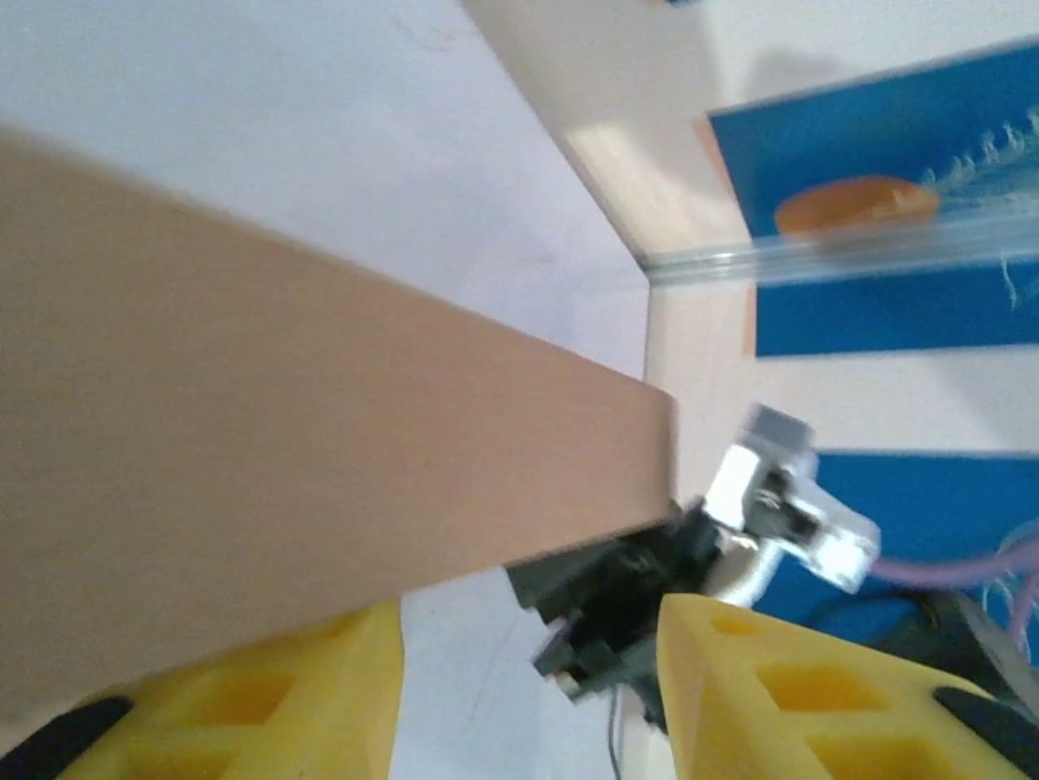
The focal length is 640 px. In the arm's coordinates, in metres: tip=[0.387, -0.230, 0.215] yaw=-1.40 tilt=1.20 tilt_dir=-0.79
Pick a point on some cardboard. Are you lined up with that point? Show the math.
Cardboard: pixel (262, 439)
Going straight down, the gripper lands at: (439, 616)
Gap right in the image ≈ -0.037 m
Gap up in the image ≈ 0.027 m
Image right, in the arm's axes = (cos(yaw), sin(yaw)) = (cos(-1.40), sin(-1.40)) = (0.170, -0.985)
Image up, in the arm's axes = (-sin(yaw), cos(yaw)) = (0.985, 0.170)
Move = gap right × image right + gap up × image up = -0.037 × (0.170, -0.985) + 0.027 × (0.985, 0.170) = (0.020, 0.041) m
Target = tip + move = (0.387, -0.230) + (0.020, 0.041) = (0.407, -0.189) m
Distance to move = √(0.020² + 0.041²) = 0.046 m
Lined up (within 0.02 m)? 0.046 ≥ 0.02, so no
